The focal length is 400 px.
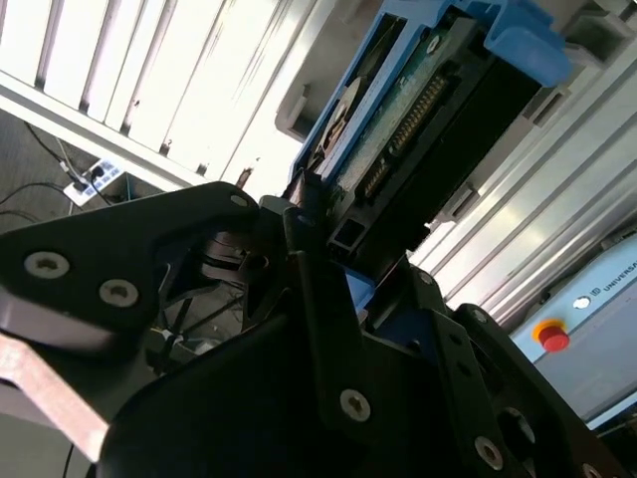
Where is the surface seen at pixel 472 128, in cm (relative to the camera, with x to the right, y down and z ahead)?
(3.9, -2.7, 9.8)

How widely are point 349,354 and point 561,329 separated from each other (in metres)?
0.466

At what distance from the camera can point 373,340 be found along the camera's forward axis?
0.090 meters

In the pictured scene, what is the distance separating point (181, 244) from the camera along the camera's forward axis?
91 mm

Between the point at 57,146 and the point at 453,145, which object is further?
the point at 57,146

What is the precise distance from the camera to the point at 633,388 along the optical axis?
1.672ft

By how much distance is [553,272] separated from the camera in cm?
45.5

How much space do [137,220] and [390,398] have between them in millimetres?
64

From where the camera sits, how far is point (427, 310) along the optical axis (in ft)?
0.343

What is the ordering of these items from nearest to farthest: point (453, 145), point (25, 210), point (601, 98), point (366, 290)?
point (453, 145)
point (366, 290)
point (601, 98)
point (25, 210)

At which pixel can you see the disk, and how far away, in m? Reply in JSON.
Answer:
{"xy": [418, 111], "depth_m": 0.102}

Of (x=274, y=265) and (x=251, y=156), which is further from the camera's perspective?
(x=251, y=156)

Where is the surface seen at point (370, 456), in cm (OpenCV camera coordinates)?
(0.9, 3.5, 6.3)

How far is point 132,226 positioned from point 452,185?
79 millimetres

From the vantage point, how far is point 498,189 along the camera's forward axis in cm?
40.4

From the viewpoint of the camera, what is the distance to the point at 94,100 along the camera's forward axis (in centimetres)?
36.5

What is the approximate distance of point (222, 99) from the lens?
0.363 m

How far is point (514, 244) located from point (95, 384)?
0.456 metres
